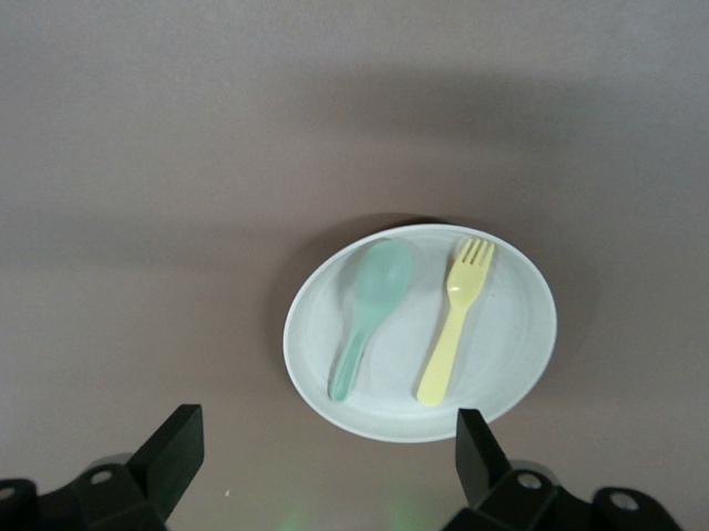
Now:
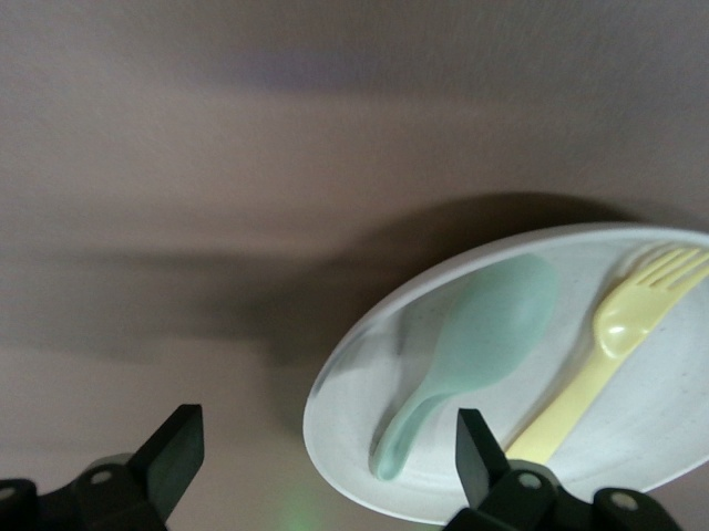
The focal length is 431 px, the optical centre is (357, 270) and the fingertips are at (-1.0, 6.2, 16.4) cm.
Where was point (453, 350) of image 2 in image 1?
[365, 296]
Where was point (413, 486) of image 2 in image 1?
[358, 411]
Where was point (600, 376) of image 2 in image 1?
[456, 321]
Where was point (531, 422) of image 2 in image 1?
[430, 360]
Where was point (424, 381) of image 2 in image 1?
[354, 322]
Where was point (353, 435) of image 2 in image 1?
[317, 366]
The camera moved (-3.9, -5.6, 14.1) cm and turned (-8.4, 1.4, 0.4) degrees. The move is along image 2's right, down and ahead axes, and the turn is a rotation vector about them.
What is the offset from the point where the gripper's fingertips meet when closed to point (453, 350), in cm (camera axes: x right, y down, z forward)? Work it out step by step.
Match in image 1: (365, 296)
Lens distortion: small
Corrected for the turn = (365, 296) rotated by (8.4, -1.4, -0.4) degrees = (354, 233)
Disparity in y = 233 - 350 = -117 px
Pixels from centre = 233 - 270 = -37 px
Depth = (focal length * move down - pixels from centre * move ahead) / disparity = (431 * (-5.6) - (-37) * 14.1) / (-117) = (-2413.6 - (-521.7)) / (-117) = -1891.9 / (-117) = 16.2 cm
Right of the camera = (x - centre x) * depth / focal length = (453 - 357) * 16.2 / 431 = 3.6 cm
Down from the camera = (y - centre y) * depth / focal length = (350 - 270) * 16.2 / 431 = 3.0 cm
From the fingertips = (right, down, depth) - fingertips = (3.6, 3.0, 16.2) - (-1.0, 6.2, 16.4) = (4.6, -3.2, -0.2) cm
Between the fingers? no
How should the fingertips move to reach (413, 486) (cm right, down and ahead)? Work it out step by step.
Match in image 1: (358, 411)
Lens distortion: small
Corrected for the turn = (358, 411) rotated by (8.4, -1.4, -0.4) degrees = (348, 344)
Disparity in y = 344 - 486 = -142 px
Pixels from centre = 344 - 270 = 74 px
Depth = (focal length * move down - pixels from centre * move ahead) / disparity = (431 * (-5.6) - 74 * 14.1) / (-142) = (-2413.6 - 1043.4) / (-142) = -3457 / (-142) = 24.3 cm
Right of the camera = (x - centre x) * depth / focal length = (413 - 357) * 24.3 / 431 = 3.2 cm
Down from the camera = (y - centre y) * depth / focal length = (486 - 270) * 24.3 / 431 = 12.2 cm
From the fingertips = (right, down, depth) - fingertips = (3.2, 12.2, 24.3) - (-1.0, 6.2, 16.4) = (4.2, 6.0, 7.9) cm
Between the fingers? no
